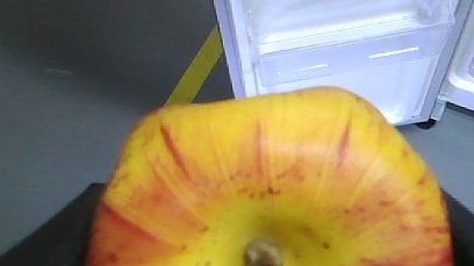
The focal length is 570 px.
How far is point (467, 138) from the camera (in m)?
1.21
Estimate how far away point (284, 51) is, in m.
0.83
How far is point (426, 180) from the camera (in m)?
0.10
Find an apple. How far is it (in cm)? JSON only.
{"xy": [268, 220], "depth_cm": 9.7}
